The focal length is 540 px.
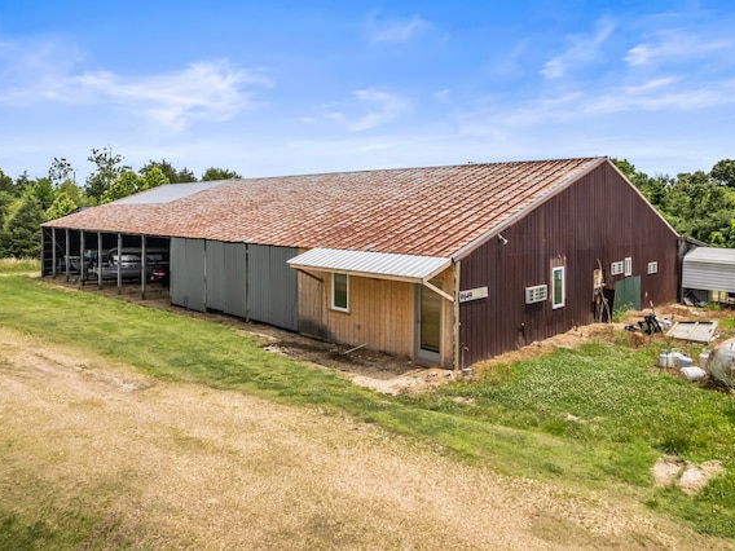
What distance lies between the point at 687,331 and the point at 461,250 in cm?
796

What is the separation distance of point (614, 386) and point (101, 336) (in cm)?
1370

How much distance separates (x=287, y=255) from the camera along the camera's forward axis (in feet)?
55.6

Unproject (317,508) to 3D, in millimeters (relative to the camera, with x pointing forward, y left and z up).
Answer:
(6460, 600, -2808)

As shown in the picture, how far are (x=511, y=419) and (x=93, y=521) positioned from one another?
6542 millimetres

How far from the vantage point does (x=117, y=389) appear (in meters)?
10.9

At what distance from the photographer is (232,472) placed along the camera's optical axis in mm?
7332

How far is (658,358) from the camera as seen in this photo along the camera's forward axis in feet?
43.5

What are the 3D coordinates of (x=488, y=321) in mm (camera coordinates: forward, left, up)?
(13727, -3088, -1172)

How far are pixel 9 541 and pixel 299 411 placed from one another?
4775mm

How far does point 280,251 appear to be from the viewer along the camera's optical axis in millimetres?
17165

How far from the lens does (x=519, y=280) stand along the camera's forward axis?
1472 cm

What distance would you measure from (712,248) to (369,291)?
18784 millimetres

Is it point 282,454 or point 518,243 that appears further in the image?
point 518,243

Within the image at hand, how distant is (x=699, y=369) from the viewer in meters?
11.7

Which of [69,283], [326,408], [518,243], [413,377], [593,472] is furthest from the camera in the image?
[69,283]

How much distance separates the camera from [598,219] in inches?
719

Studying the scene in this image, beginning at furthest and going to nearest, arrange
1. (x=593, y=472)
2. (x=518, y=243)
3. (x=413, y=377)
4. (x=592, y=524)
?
(x=518, y=243)
(x=413, y=377)
(x=593, y=472)
(x=592, y=524)

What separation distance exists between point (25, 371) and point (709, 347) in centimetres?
1689

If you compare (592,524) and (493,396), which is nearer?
(592,524)

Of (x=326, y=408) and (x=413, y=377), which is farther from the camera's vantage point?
(x=413, y=377)

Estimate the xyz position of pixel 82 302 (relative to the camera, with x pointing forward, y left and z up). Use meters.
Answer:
(22.10, 11.75, -1.09)

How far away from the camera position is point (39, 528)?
19.7 ft
